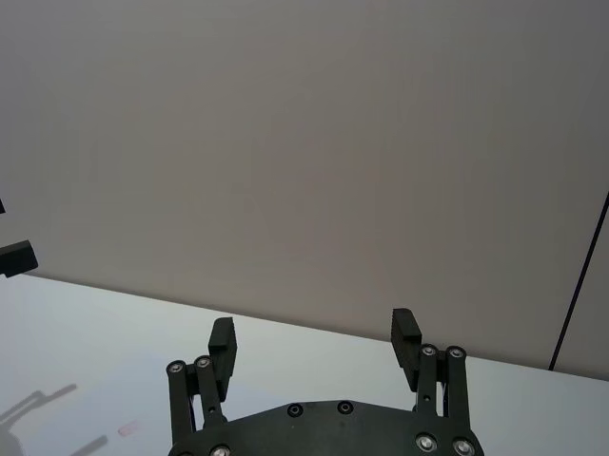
**From where the camera sits, does the surface at (426, 224) lie nearer than the surface at (36, 296)?**
yes

**What distance separates the surface at (599, 148) from the surface at (426, 224) in mm? Leave out the unit.**
163

**From where this photo was taken, how far away is the surface at (335, 37) in mm? Leave out the unit.**
353

**What's the spatial distance between the surface at (335, 37) and the surface at (36, 296) in mm? Leave out the unit.**
537

**Give the depth of the surface at (232, 392) relative to the camera. I need it in mm. Leave out the unit.**
398

**What's the range from the camera to the surface at (353, 14) in mm? Leave out the unit.**
341

